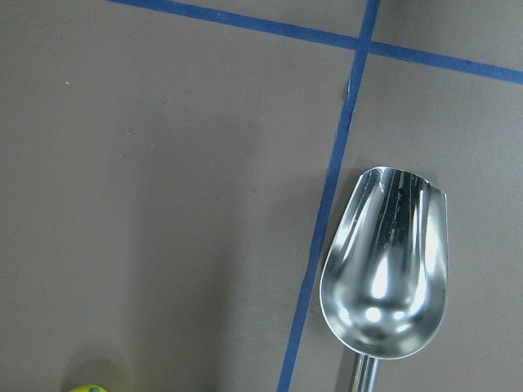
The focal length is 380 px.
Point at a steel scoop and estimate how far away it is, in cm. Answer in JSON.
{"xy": [384, 277], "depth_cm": 30.8}
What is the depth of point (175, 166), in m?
0.329
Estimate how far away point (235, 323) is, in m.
0.339
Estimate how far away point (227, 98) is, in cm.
32.2
